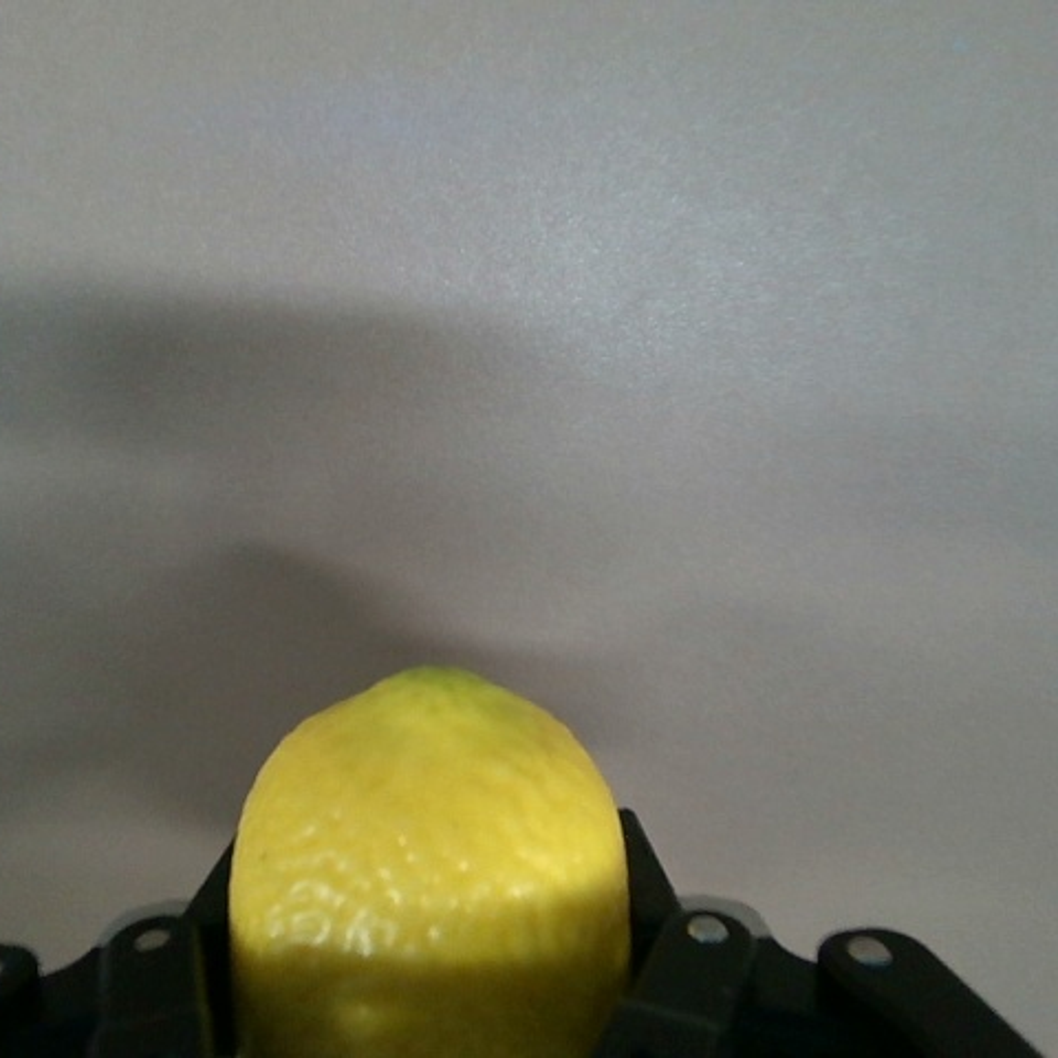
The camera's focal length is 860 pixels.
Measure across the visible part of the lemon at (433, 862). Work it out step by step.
Real size ≈ 5.4 cm
Edge pixels: (234, 862), (624, 862)
Size in the image = 624 - 234 = 390 px
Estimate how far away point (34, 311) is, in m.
0.191
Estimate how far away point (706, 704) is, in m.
0.225
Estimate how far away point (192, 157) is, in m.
0.185
